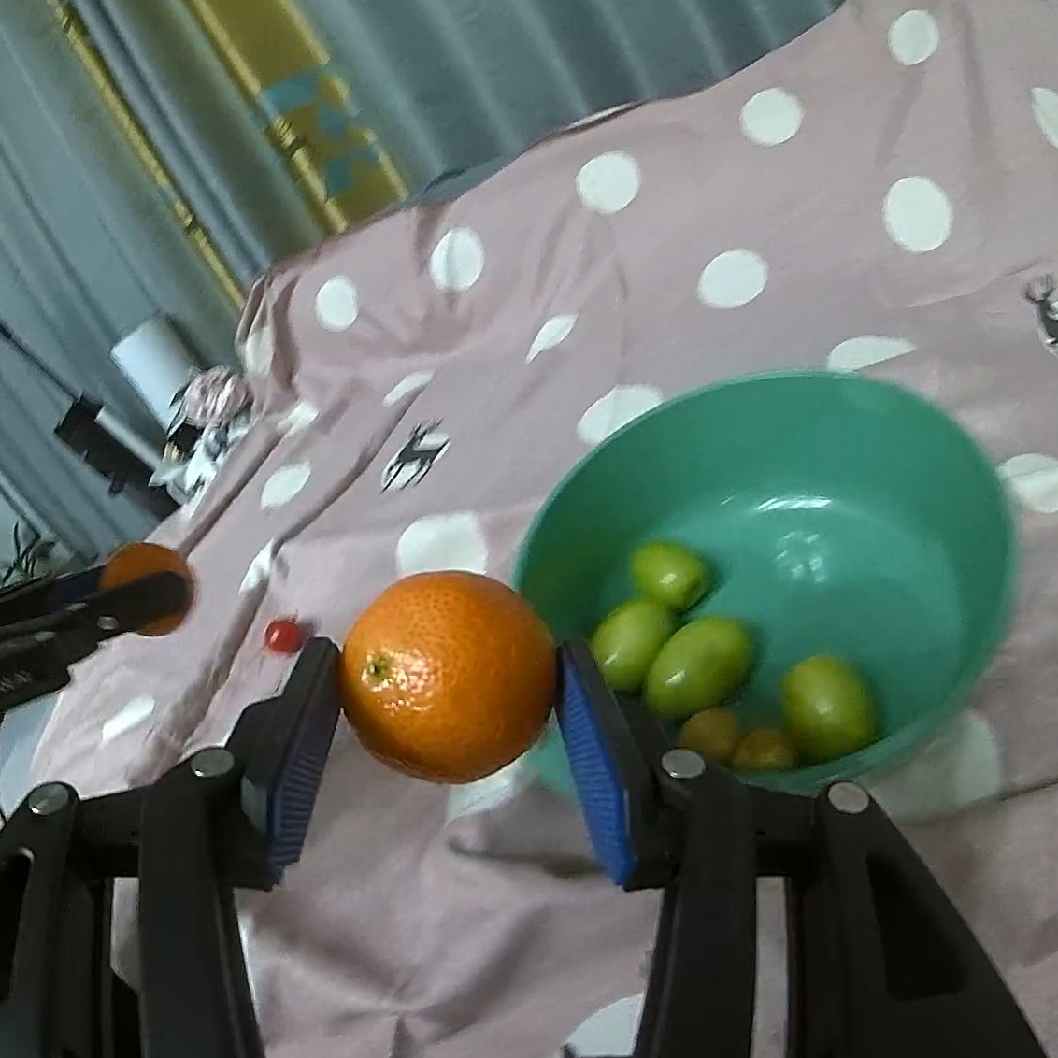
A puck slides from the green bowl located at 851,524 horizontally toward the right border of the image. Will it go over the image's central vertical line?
No
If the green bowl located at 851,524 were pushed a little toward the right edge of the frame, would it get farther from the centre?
Yes
